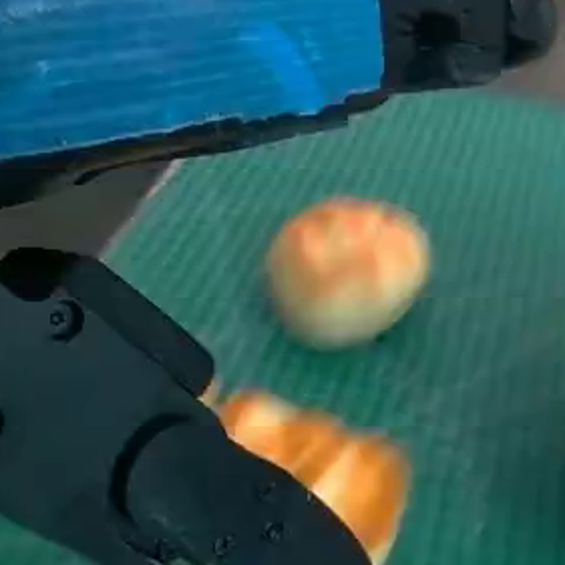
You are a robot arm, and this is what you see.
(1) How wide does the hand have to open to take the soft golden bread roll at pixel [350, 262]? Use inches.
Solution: Roughly 3.1 in
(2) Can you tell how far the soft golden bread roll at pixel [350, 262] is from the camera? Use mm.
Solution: Roughly 360 mm
